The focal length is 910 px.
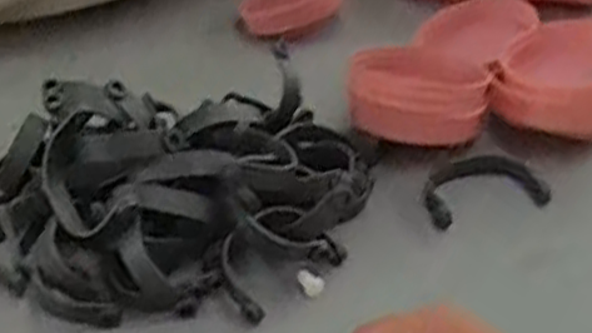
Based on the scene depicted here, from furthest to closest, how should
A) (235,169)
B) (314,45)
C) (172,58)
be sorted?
(314,45) > (172,58) > (235,169)

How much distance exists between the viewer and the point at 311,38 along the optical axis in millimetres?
860

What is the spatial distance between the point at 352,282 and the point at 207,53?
0.974ft

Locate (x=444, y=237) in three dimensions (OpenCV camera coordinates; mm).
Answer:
(91, 43, 560)

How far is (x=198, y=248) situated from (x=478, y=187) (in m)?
0.18

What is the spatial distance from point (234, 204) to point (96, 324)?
10.3 centimetres

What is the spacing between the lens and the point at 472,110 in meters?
0.61

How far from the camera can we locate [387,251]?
1.810ft

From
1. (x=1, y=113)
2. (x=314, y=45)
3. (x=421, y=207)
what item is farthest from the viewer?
(x=314, y=45)

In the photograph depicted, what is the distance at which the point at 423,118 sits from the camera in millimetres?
567

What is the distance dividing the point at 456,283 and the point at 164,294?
171 millimetres

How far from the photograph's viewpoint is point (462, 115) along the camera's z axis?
0.60 m

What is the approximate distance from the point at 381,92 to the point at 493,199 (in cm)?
9.9

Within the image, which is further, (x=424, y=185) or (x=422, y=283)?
(x=424, y=185)

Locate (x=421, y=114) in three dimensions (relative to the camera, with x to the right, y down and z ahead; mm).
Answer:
(78, -32, 567)

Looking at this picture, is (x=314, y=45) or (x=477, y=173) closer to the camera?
(x=477, y=173)

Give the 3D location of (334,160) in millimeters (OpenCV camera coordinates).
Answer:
(25, -4, 589)

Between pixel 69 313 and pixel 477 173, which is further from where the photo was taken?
pixel 477 173

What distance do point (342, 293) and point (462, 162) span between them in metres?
0.14

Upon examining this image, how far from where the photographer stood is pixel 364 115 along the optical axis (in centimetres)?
61.4

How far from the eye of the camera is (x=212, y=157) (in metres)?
0.51

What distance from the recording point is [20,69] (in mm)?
765

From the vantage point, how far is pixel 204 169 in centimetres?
51.2
